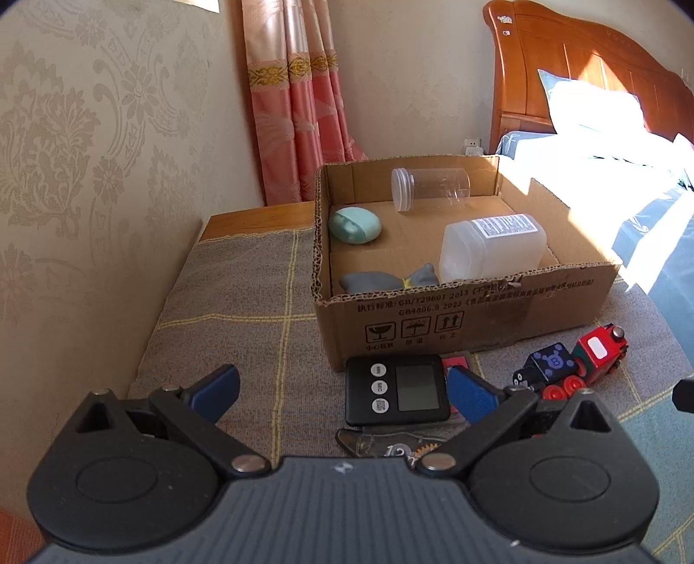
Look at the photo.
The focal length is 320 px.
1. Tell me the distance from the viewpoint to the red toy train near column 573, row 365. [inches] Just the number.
7.6
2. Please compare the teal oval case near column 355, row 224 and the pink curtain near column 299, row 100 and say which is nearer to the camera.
teal oval case
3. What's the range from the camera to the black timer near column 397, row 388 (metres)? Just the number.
0.210
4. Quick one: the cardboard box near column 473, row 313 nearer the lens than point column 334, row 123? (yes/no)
Yes
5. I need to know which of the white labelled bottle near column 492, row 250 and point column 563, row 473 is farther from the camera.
white labelled bottle near column 492, row 250
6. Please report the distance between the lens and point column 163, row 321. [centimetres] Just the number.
29.8
